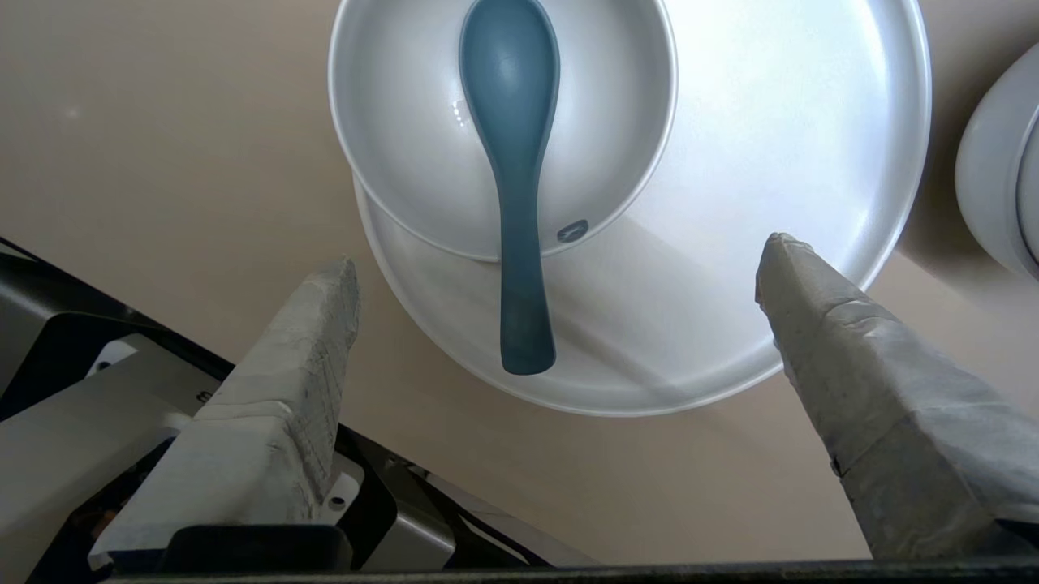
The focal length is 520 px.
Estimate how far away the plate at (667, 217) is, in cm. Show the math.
Actual size ≈ 24.3 cm
Endpoints: (440, 347), (929, 68)
Size in pixels = √((929 − 440)² + (347 − 68)²) = 563 px
Distance = focal length × actual size ÷ size in pixels = 520 × 24.3 ÷ 563 = 22.4 cm
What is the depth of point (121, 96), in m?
0.245
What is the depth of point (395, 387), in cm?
28.9
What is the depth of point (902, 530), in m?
0.073
